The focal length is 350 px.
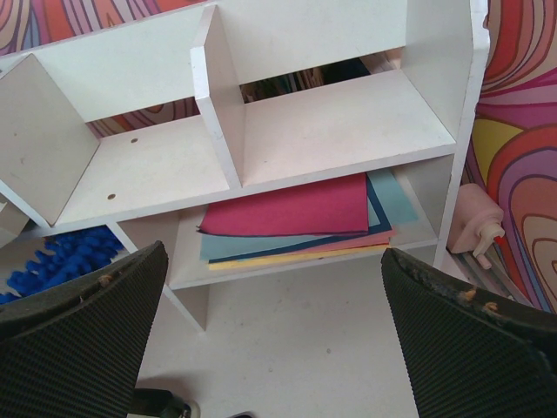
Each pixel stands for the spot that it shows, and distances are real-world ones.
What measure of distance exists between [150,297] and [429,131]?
26.8 centimetres

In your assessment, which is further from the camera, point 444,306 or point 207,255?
point 207,255

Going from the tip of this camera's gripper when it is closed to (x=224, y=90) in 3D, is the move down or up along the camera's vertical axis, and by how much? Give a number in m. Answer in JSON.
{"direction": "up", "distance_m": 0.122}

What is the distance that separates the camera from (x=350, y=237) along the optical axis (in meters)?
0.387

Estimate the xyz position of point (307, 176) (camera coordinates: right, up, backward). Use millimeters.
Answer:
(26, 31, -299)

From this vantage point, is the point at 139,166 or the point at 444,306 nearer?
the point at 444,306

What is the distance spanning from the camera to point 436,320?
0.100 metres

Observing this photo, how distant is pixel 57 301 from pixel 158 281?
0.188 feet

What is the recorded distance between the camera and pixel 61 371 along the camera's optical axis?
0.257 feet

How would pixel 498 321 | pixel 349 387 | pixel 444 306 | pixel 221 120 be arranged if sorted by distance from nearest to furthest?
1. pixel 498 321
2. pixel 444 306
3. pixel 221 120
4. pixel 349 387

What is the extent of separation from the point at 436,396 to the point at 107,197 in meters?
0.325

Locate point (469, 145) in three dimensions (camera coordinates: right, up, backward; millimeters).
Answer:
(272, 95, -485)

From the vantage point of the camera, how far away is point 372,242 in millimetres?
380

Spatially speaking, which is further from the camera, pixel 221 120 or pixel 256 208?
pixel 256 208

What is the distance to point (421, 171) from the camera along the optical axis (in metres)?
0.380

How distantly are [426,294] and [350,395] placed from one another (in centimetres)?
34.6

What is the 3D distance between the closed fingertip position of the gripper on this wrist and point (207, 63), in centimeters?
17.2

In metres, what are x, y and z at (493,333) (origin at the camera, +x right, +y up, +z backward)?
(0.047, -0.026, -0.074)

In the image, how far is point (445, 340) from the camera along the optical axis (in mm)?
94

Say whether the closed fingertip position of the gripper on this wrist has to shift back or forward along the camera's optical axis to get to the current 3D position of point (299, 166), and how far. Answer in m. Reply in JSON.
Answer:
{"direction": "forward", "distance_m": 0.155}

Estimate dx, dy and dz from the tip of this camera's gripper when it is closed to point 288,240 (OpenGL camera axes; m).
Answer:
(0.014, -0.015, -0.252)

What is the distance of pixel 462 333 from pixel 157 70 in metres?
0.366

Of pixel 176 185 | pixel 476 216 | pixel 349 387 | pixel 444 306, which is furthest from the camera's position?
pixel 476 216

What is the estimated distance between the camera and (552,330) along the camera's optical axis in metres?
0.061

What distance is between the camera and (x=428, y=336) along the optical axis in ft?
0.344

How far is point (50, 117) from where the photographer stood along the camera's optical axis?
343 mm

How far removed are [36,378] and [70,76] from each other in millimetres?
373
